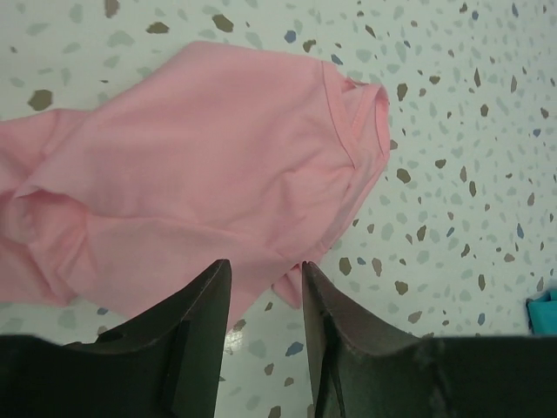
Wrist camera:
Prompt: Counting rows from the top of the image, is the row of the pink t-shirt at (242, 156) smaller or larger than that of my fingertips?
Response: Smaller

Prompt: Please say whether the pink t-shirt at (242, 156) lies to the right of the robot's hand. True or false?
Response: False

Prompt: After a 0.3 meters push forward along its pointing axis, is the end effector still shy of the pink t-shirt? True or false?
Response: False

